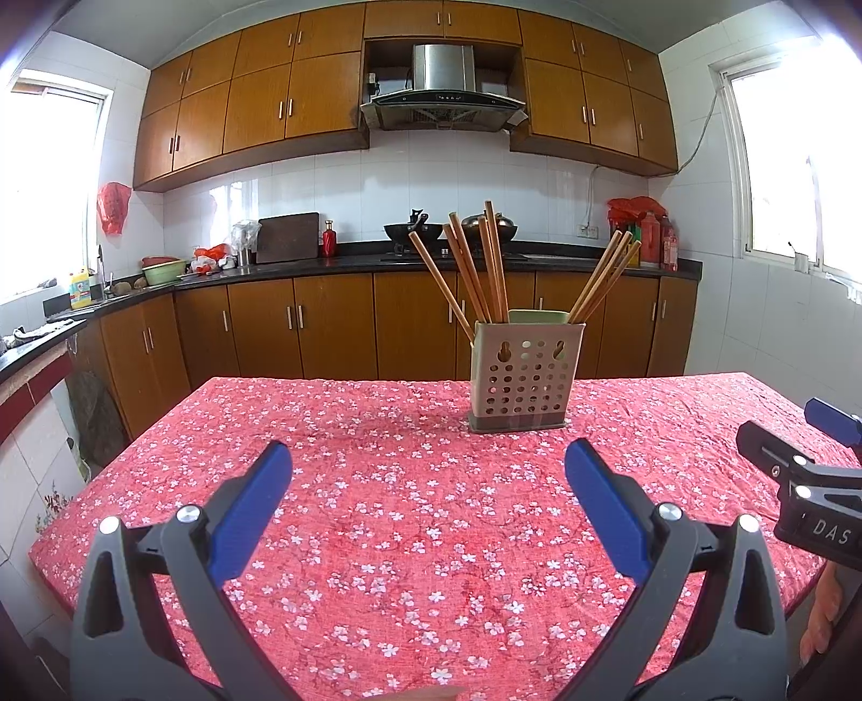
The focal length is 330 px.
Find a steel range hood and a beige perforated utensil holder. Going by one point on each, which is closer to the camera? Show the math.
Steel range hood: pixel (444, 98), depth ≈ 123.9 cm
Beige perforated utensil holder: pixel (525, 361), depth ≈ 35.6 cm
Depths: 35.6 < 123.9
Closer to the camera: beige perforated utensil holder
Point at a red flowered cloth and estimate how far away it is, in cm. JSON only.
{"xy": [423, 551], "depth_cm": 22.2}
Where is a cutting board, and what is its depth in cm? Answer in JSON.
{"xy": [289, 237], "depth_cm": 173.4}
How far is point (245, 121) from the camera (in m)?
1.240
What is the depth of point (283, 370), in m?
1.490
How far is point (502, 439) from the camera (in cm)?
37.1
